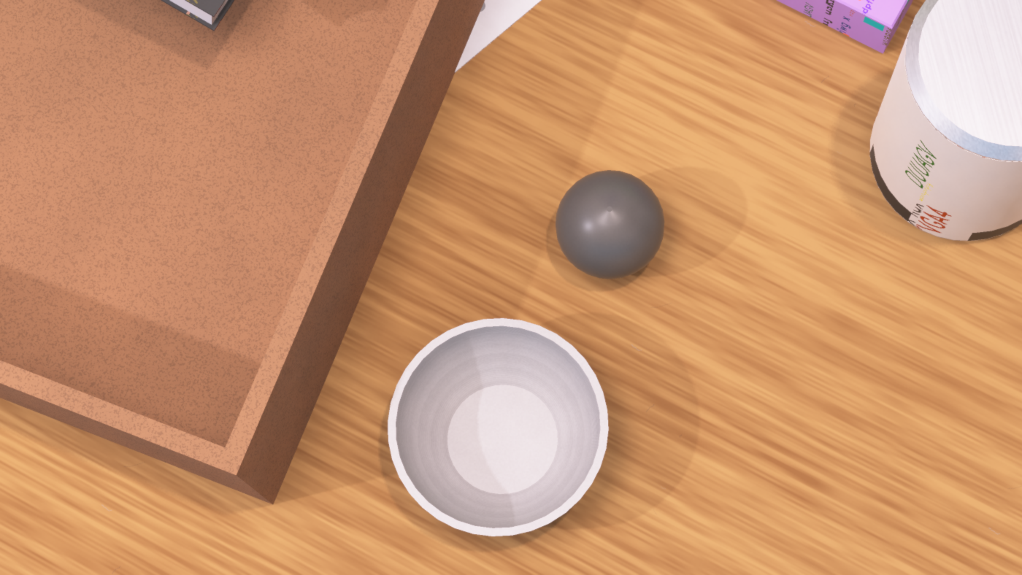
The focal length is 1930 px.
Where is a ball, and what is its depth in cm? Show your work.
Position in the image: (609, 224)
Edge pixels: (609, 170), (609, 279)
Size in pixels = 279 - 170 = 109 px
True size ≈ 4.2 cm
Depth = focal length * true size / size in pixels = 1930 * 4.2 / 109 = 74.4 cm
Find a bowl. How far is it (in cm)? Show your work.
Position in the image: (498, 427)
Edge pixels: (387, 427), (607, 427)
Size in pixels = 607 - 387 = 220 px
True size ≈ 8.3 cm
Depth = focal length * true size / size in pixels = 1930 * 8.3 / 220 = 72.8 cm
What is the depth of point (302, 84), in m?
0.800
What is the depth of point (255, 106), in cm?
79.8
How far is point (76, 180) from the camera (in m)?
0.795
